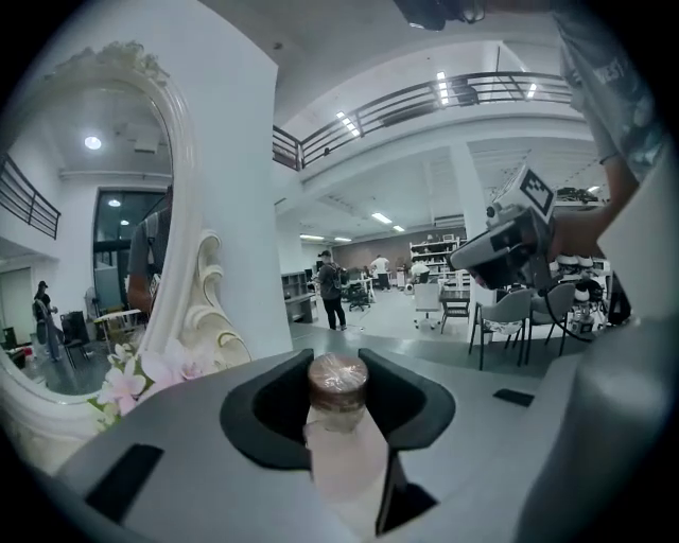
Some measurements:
sensor-to-spot at [355, 277] distance	17 feet
closest to lens, the spot at [381, 225] or the spot at [224, 290]	The spot at [224, 290]
estimated 3D distance, the spot at [400, 231] to the spot at [224, 290]	18 feet
deeper of the spot at [338, 206] and the spot at [400, 231]	The spot at [400, 231]
true distance the spot at [355, 277] to the spot at [190, 274]	17 feet
